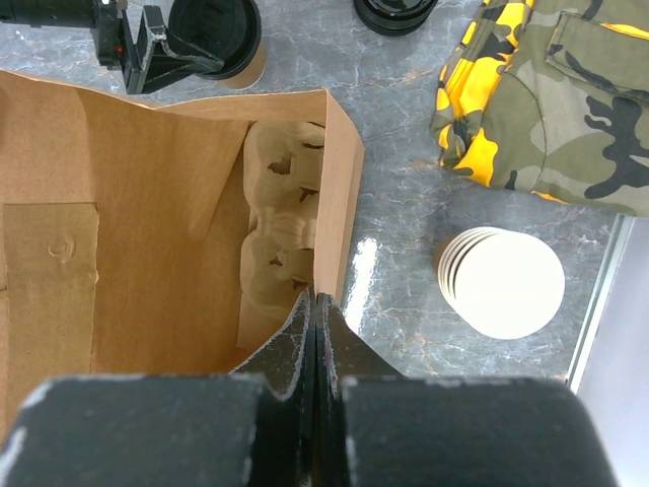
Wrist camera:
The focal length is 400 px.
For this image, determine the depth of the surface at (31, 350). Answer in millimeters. 189 mm.
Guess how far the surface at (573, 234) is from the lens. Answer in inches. 18.0 in.
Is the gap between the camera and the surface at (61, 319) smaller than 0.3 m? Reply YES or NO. YES.
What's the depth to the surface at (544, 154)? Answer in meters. 0.412 m.
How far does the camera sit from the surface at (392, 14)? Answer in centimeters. 39.2 cm.
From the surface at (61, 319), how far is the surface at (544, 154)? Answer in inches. 17.4 in.
